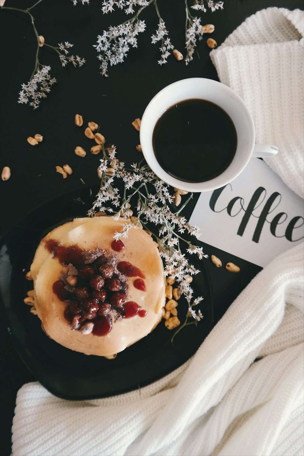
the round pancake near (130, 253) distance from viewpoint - 13.1 inches
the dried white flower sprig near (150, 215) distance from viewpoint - 13.2 inches
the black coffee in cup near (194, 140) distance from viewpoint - 13.0 inches
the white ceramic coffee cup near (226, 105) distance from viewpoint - 12.8 inches
